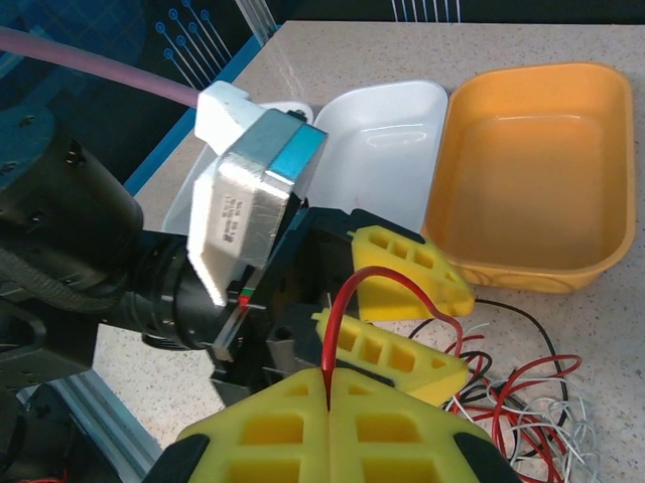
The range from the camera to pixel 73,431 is 46 centimetres.
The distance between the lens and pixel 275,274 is 16 centimetres.
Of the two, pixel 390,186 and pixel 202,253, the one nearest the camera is pixel 202,253.
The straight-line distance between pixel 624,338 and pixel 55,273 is 39 centimetres.
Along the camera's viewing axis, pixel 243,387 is 15 centimetres out.
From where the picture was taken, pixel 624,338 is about 32 centimetres away.
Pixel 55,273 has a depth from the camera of 16 centimetres.
